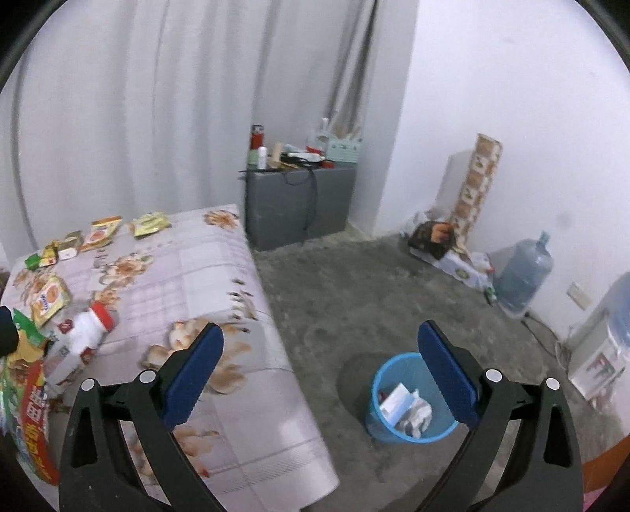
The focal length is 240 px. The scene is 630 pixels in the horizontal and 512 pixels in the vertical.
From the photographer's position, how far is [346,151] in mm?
1195

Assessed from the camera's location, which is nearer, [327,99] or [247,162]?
[247,162]

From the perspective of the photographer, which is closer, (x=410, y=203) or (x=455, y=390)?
(x=455, y=390)

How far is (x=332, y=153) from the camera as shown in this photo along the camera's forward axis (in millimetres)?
1180

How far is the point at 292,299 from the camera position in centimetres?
98.5

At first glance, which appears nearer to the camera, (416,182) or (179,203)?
(179,203)

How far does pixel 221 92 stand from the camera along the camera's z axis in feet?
2.506

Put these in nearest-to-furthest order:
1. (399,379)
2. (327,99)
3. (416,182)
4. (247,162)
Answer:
(399,379) → (247,162) → (327,99) → (416,182)

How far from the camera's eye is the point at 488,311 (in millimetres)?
1044

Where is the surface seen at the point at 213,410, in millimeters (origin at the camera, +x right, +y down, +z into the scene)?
(-112, 155, 194)

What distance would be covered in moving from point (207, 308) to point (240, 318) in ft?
0.165

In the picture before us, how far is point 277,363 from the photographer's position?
0.275 metres

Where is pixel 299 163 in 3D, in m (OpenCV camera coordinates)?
(-0.110, -0.469, 1.122)

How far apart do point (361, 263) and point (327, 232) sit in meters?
0.289

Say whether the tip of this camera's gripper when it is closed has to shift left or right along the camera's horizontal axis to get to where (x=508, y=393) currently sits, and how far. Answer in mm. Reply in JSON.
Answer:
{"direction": "right", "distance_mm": 57}

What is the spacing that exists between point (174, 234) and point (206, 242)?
0.088 metres

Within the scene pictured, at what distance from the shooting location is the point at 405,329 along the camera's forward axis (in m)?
0.922

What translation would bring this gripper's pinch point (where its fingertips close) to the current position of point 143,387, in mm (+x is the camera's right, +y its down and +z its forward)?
(-59, 5, -75)

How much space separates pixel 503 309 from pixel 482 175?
0.747 metres

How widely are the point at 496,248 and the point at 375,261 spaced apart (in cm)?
79.9

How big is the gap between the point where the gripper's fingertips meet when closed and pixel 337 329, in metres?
0.793

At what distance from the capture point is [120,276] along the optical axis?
31.5 centimetres

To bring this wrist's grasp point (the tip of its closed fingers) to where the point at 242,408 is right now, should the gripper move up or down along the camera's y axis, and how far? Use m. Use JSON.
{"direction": "down", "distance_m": 0.115}

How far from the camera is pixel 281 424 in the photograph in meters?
0.202

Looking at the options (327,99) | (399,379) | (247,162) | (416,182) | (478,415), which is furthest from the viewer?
(416,182)

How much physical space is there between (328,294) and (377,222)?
60.6cm

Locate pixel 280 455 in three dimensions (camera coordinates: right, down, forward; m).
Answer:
(-0.039, 0.185, 0.172)
